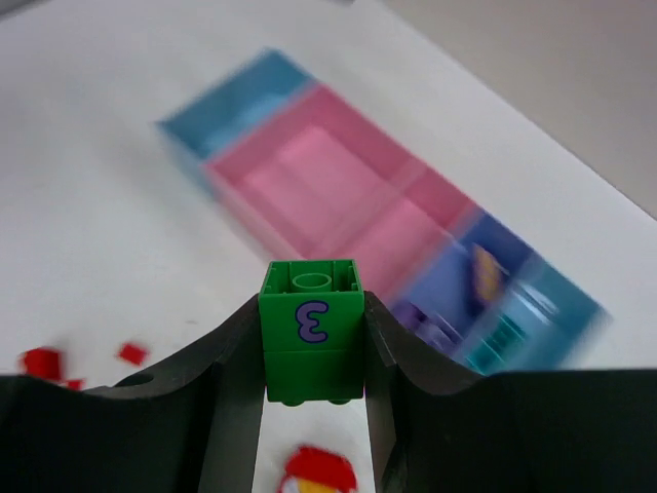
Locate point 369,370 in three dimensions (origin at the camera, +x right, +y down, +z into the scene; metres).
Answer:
(0.011, 0.033, 0.111)

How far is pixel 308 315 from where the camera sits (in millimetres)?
126

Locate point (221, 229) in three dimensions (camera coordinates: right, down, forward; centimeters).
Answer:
(-12.3, -2.2, 45.6)

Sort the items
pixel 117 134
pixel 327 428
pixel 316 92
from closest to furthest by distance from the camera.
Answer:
pixel 327 428 < pixel 316 92 < pixel 117 134

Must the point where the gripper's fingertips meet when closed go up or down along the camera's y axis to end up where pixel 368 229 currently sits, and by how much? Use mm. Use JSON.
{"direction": "up", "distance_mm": 42}

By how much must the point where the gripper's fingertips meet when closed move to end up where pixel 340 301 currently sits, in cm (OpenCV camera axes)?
(0.8, -0.3, -2.4)

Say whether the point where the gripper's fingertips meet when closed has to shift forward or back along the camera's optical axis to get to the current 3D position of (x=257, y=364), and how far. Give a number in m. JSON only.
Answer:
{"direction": "back", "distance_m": 0.034}

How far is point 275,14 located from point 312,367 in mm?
607

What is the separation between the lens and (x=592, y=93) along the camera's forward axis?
0.455m

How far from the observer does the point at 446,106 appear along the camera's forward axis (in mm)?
540

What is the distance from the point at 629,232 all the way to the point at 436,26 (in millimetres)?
367

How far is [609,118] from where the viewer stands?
0.458 metres

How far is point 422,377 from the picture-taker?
0.073 metres

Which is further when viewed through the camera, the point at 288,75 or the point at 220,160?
the point at 288,75

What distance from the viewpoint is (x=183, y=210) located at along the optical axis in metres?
0.464

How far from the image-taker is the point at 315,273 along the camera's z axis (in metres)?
0.144

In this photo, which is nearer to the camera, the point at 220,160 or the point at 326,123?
the point at 220,160

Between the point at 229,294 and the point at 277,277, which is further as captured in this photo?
the point at 229,294

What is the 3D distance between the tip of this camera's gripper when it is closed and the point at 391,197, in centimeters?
29.5

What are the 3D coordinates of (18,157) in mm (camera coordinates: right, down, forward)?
(-373, -110, 480)

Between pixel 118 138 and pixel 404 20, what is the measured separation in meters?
0.435

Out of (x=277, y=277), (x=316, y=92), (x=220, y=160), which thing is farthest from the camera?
(x=316, y=92)

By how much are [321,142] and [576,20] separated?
0.302 meters

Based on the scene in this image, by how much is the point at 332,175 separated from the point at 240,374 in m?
0.410

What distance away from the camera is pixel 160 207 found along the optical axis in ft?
1.519

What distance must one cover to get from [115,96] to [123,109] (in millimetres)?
26

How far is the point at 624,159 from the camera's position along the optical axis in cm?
47.3
